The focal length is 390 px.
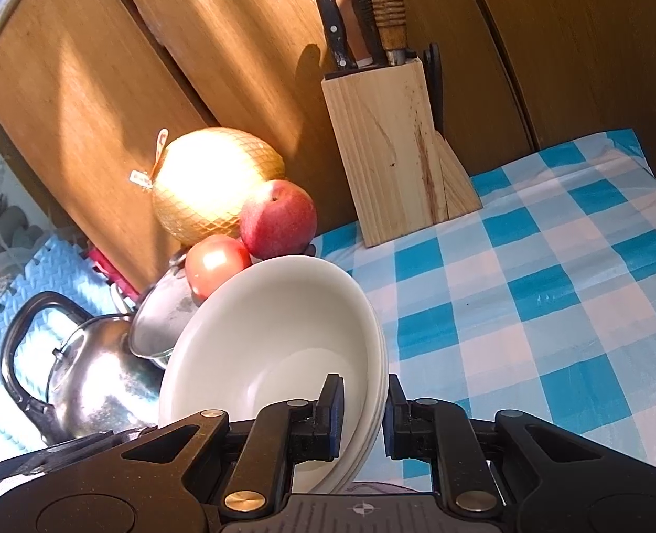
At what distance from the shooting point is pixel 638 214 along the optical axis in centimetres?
30.5

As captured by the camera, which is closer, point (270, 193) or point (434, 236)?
point (270, 193)

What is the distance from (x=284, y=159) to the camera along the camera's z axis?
0.54 metres

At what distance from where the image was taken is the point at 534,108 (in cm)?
43.5

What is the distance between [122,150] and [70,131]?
121 millimetres

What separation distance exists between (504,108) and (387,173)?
18.9 cm

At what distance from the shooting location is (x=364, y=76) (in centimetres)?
38.1

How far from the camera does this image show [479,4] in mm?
373

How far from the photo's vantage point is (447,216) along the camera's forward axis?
468 mm

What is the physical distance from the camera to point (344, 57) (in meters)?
0.40

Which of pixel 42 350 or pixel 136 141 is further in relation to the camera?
pixel 42 350

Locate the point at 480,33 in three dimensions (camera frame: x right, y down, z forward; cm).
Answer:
(17.9, -29.3, 39.5)

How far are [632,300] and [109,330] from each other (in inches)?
25.03

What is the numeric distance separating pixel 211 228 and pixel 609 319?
1.351ft

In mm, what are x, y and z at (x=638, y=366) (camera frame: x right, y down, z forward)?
(220, 68, 208)

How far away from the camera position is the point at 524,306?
309 mm

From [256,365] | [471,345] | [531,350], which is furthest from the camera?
[471,345]

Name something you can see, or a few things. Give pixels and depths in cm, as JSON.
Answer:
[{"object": "blue-checked tablecloth", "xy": [599, 276], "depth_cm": 28.4}]
